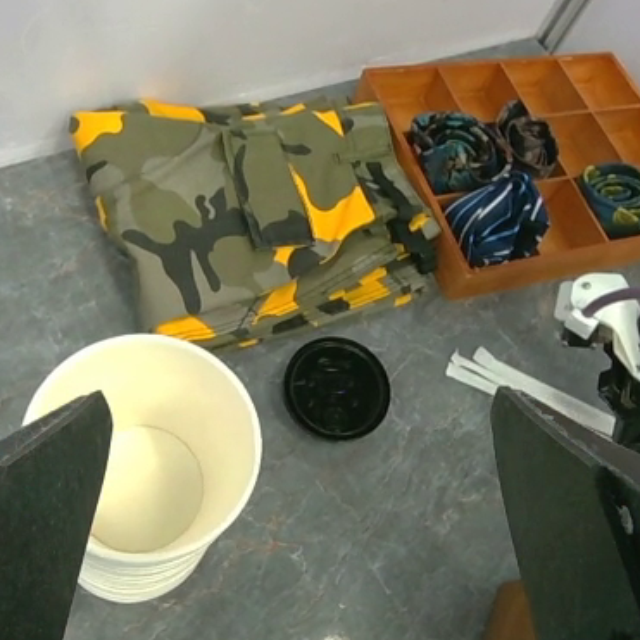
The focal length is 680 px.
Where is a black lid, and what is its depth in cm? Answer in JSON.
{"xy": [337, 382], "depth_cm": 57.1}
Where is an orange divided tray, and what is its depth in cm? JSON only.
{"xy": [601, 118], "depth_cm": 76.9}
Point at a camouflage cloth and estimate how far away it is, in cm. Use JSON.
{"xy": [264, 221], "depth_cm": 59.1}
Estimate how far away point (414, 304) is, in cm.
63.9
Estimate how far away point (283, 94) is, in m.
0.73
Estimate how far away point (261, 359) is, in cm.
57.5
